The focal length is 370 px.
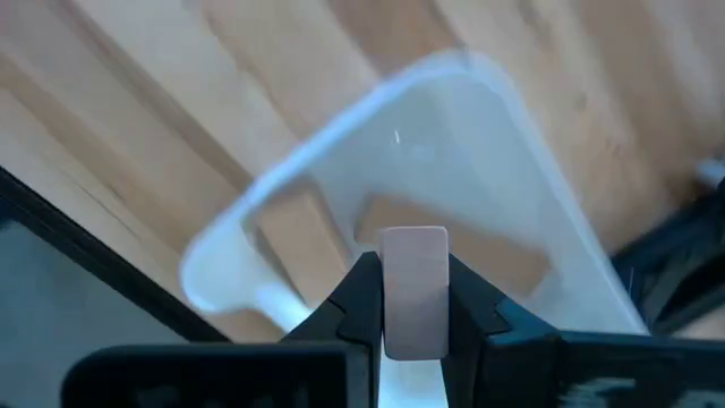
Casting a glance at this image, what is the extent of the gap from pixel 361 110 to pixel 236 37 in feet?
0.237

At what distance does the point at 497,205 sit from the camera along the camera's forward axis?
0.230 m

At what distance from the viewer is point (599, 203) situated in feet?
0.775

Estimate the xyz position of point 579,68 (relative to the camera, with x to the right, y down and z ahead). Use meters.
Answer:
(0.117, -0.076, 0.202)

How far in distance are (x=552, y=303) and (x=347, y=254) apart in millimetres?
152

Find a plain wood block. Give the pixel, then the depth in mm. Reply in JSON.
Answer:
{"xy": [412, 288], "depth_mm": 82}

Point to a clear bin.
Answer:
[497, 194]

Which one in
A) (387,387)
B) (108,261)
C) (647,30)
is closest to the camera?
(647,30)

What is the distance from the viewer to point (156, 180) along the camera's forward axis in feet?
0.672

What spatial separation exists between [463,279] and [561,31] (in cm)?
17.4

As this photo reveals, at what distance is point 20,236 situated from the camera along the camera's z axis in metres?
0.845

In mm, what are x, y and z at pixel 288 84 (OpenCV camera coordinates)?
(-42, -63, 191)

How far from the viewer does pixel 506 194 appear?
227mm

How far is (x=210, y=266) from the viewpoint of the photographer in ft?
0.757

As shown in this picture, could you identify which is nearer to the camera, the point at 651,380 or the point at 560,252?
the point at 651,380

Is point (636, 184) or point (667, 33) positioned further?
point (636, 184)

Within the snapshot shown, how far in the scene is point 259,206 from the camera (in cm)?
21.7

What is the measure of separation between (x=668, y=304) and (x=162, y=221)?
335mm

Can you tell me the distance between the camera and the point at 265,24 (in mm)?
179
